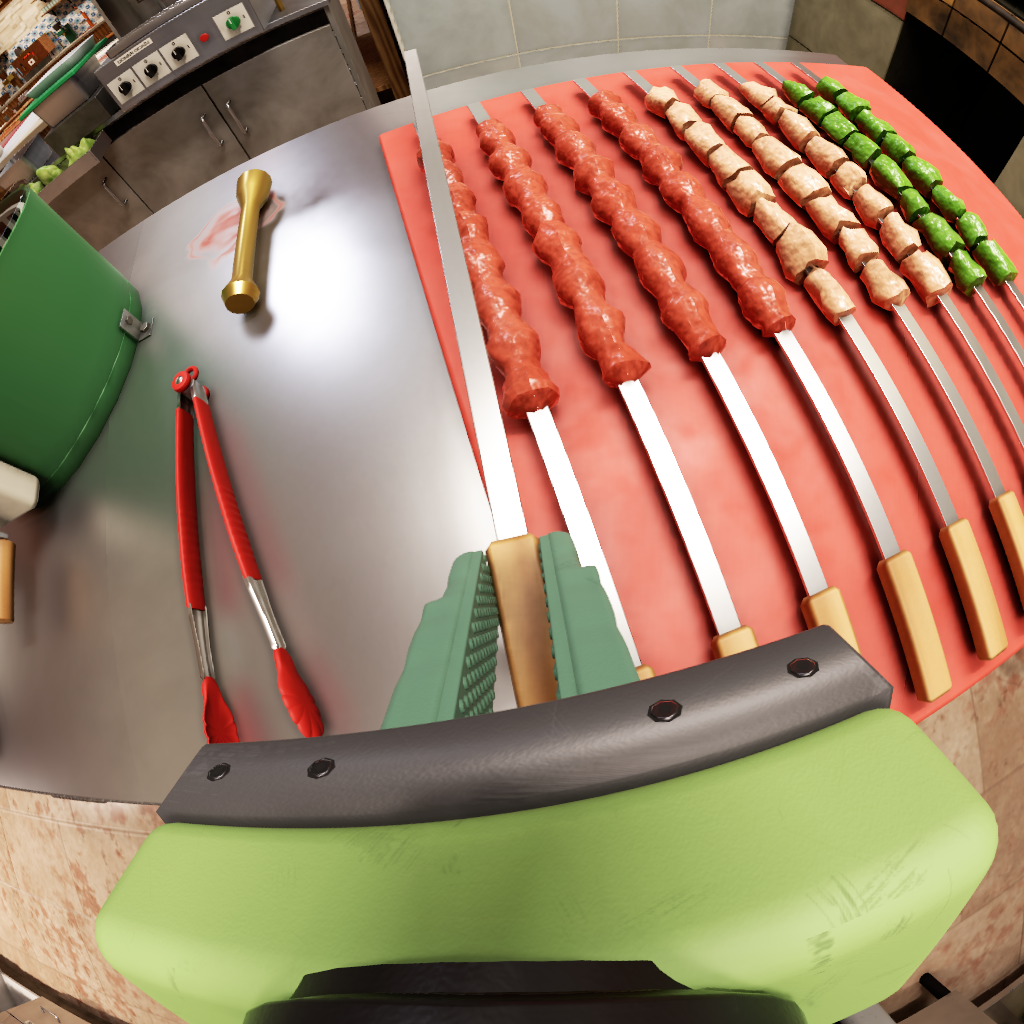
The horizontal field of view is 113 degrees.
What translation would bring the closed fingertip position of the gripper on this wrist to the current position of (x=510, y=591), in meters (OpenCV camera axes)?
(-0.003, 0.006, -0.007)

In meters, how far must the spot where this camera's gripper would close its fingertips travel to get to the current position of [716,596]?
0.10

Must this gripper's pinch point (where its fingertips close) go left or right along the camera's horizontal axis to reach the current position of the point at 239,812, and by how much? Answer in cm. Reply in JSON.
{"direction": "left", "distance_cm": 4.2}

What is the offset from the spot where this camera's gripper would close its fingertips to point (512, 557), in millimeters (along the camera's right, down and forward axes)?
(-2, -6, -4)

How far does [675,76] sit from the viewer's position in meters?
0.36

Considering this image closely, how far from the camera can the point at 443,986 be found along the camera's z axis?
28 millimetres

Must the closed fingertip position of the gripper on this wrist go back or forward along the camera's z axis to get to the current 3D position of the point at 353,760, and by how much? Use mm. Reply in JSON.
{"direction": "back", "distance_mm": 116}

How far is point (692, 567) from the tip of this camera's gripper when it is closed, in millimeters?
106

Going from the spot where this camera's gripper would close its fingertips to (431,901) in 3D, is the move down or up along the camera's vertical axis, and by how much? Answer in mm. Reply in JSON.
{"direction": "down", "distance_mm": 18}

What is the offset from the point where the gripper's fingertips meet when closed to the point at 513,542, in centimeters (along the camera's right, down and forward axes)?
(-0.2, -1.1, -0.2)

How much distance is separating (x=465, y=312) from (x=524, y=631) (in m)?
0.14

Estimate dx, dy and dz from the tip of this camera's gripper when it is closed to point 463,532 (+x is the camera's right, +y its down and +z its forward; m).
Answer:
(-0.029, -0.011, 0.094)

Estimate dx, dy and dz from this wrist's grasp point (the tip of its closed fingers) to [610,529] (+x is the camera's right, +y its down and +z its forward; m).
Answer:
(0.047, -0.013, 0.071)

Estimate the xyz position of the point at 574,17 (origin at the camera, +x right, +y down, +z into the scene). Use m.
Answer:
(0.213, -1.688, 1.182)

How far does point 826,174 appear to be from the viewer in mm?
294

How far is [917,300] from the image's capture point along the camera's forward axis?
0.26 m

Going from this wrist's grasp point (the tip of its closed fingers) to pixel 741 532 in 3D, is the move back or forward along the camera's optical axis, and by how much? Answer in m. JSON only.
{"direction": "forward", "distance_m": 0.060}

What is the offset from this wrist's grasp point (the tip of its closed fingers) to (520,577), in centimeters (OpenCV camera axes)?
(0.1, 0.1, -0.6)
